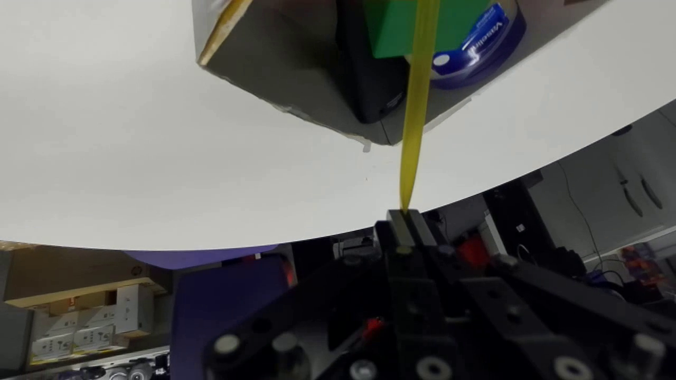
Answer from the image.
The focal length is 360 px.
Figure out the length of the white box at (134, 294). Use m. 0.246
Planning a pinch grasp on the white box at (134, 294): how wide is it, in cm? 17.0
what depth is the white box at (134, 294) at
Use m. 1.772
